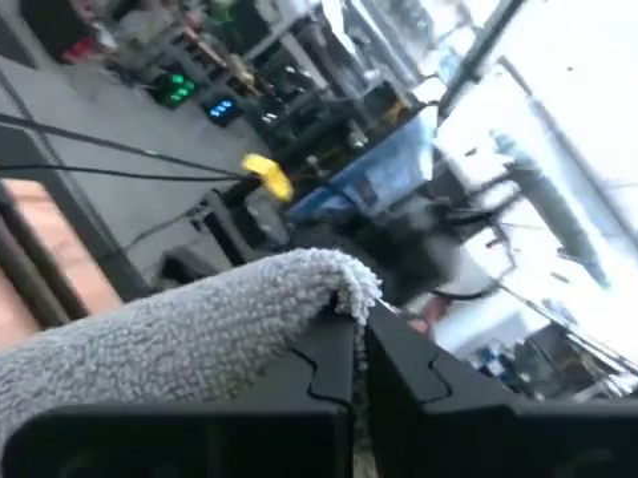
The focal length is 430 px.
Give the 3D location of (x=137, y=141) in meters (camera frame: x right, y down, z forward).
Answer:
(-1.535, -0.826, 3.612)

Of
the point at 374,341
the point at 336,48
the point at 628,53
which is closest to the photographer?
the point at 374,341

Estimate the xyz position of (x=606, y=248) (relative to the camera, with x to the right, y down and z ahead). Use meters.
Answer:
(2.550, 0.089, 3.807)

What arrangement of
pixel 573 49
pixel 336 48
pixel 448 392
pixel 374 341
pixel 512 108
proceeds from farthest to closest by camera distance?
pixel 336 48
pixel 512 108
pixel 573 49
pixel 374 341
pixel 448 392

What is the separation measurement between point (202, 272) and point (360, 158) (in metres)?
0.729

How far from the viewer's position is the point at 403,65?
3978 millimetres

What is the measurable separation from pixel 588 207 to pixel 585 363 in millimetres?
1487

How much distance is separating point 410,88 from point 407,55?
294 mm

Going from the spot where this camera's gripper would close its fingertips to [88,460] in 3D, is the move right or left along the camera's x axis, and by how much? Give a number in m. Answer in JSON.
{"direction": "left", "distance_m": 0.028}

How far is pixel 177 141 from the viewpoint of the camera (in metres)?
4.511

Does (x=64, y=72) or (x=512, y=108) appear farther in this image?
(x=512, y=108)

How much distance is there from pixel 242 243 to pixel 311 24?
155.28 inches

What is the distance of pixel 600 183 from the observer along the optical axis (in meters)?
3.759

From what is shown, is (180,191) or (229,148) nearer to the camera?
(180,191)

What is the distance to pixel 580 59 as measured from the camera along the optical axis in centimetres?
330.3

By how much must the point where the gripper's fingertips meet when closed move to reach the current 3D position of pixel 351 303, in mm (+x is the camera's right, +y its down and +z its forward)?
(-2, -6, -17)

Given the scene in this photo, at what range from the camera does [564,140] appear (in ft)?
12.515

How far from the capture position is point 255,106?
4615mm

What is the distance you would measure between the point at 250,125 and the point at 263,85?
0.442m

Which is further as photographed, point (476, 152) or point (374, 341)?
point (476, 152)

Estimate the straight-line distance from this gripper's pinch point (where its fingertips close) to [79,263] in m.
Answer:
0.722

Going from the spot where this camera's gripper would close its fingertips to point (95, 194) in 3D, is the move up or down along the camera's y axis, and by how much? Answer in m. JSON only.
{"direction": "up", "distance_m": 0.292}

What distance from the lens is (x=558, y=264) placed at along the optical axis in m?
3.996

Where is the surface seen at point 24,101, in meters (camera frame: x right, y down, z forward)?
(-1.732, -0.809, 2.490)

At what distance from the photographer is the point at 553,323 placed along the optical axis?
4.086 metres

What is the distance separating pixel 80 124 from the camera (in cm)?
292.1

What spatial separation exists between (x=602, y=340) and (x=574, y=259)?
32.07 inches
